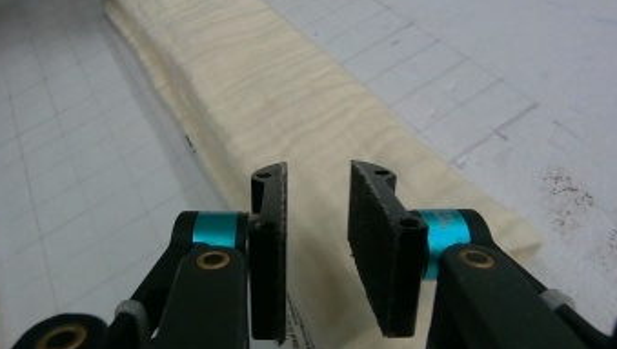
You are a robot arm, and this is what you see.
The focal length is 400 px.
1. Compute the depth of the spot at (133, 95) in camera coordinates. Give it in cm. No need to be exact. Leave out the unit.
22
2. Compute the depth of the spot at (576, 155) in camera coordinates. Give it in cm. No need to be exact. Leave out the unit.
16
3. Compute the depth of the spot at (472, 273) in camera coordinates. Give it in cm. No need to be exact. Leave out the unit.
7
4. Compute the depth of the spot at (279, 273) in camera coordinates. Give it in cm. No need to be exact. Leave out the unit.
7
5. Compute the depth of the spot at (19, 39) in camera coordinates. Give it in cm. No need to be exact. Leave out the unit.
27
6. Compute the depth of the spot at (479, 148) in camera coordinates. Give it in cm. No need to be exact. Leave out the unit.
17
